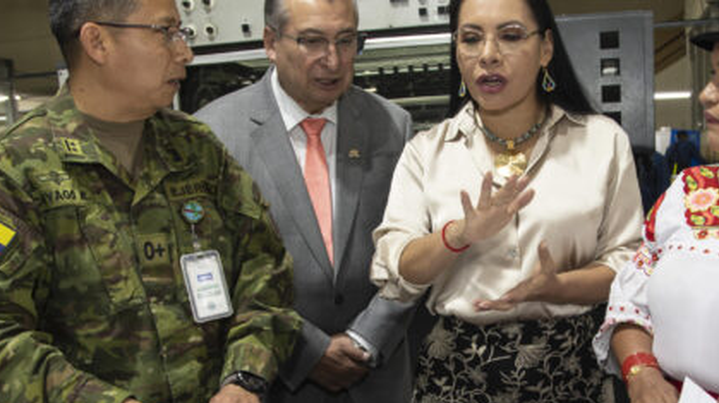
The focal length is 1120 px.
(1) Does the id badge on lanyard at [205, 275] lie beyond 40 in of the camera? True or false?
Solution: true
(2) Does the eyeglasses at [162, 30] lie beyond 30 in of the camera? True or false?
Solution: true
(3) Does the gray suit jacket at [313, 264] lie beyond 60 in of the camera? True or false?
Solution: true
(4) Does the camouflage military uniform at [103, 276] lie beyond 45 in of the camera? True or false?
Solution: true
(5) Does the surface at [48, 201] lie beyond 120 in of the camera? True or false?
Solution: false
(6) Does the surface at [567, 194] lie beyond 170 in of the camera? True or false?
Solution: false
